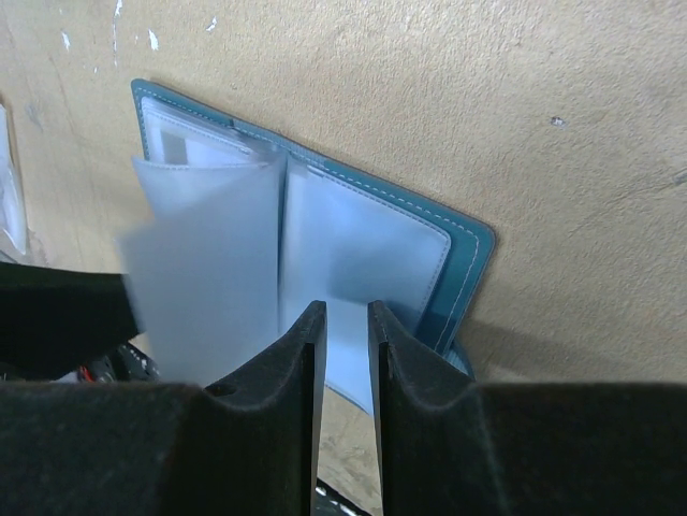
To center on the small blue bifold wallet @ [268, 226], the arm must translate left.
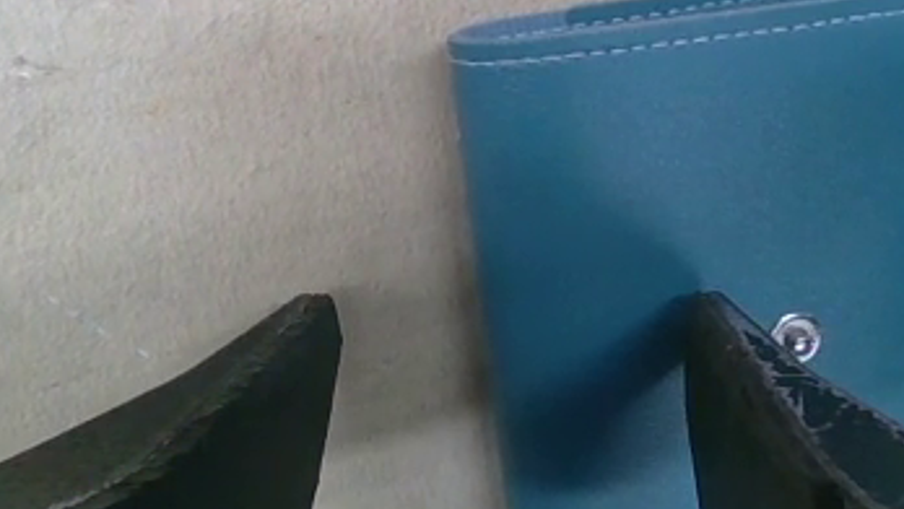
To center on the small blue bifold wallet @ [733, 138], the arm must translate right.
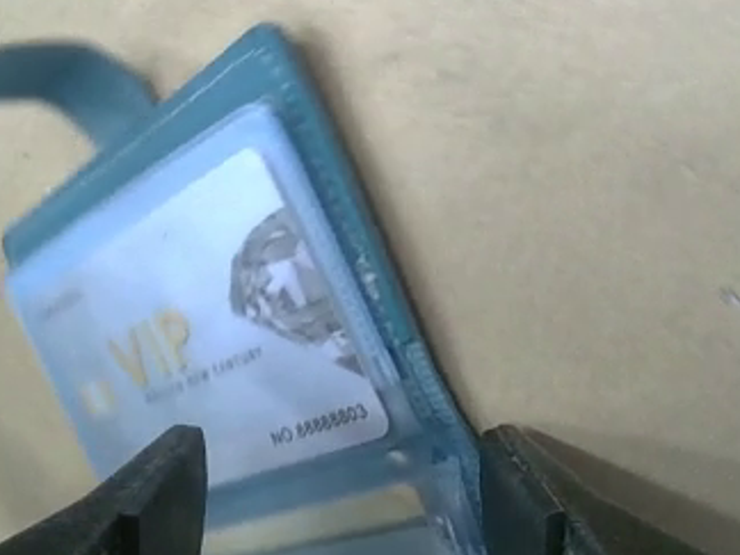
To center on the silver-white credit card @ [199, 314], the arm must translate left.
